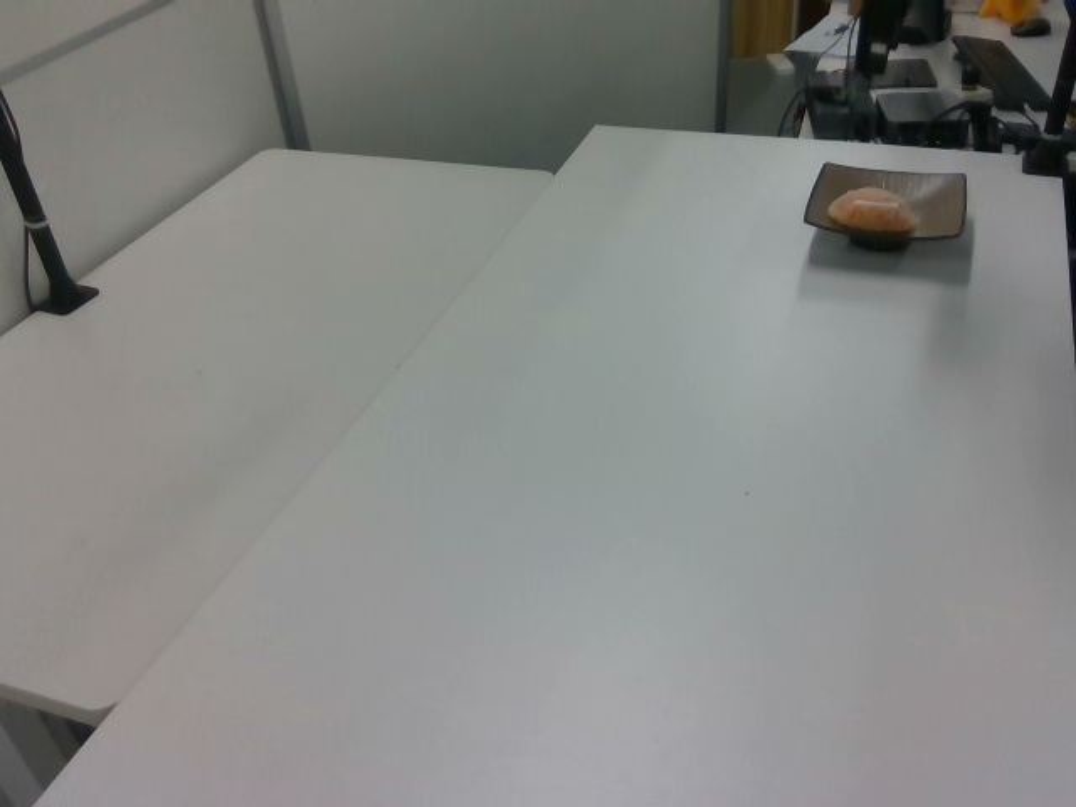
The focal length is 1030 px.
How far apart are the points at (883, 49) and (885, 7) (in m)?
0.05
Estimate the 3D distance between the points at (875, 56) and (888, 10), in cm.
5.7
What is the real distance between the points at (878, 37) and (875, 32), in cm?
1.2
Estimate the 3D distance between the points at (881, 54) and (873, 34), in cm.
3.3
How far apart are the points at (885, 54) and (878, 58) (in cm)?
0.8
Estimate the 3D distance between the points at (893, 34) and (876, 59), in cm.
4.3
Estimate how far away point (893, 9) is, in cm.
110.6
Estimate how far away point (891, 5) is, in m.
1.10
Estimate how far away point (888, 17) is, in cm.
114.3
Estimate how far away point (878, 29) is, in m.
1.12
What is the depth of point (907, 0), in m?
1.13
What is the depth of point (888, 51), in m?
1.15
